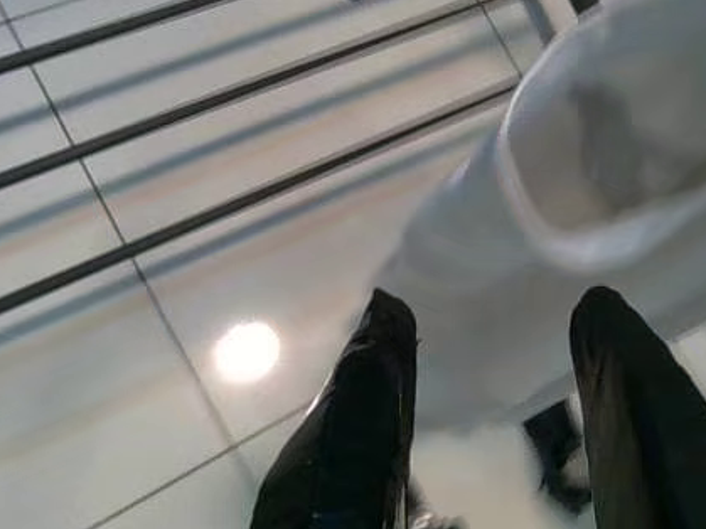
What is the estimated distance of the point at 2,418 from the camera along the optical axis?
2.452 ft

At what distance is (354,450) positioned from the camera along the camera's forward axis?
2.87 inches

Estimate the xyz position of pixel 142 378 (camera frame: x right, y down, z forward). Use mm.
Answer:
(-232, 126, 782)

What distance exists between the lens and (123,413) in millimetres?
773

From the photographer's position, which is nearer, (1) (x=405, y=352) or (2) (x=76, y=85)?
(1) (x=405, y=352)

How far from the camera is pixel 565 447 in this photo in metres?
0.789

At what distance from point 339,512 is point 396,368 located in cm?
2.3

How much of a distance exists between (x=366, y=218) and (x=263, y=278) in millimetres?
150

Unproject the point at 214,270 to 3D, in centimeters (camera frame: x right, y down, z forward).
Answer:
(-16.0, 0.7, 81.7)

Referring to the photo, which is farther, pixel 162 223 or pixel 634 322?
pixel 162 223

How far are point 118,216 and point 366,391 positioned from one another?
2.510 feet

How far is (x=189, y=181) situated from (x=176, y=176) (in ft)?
0.053

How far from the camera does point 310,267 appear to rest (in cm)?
84.1

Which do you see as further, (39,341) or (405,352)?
(39,341)

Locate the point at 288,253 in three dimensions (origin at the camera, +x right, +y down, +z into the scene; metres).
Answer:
(-0.076, -0.014, 0.839)

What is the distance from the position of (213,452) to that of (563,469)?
407 millimetres

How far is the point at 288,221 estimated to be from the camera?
0.845 meters

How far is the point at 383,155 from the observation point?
884 millimetres

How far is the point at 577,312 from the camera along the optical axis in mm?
100

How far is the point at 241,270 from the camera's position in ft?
2.701

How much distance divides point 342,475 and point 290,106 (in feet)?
2.694
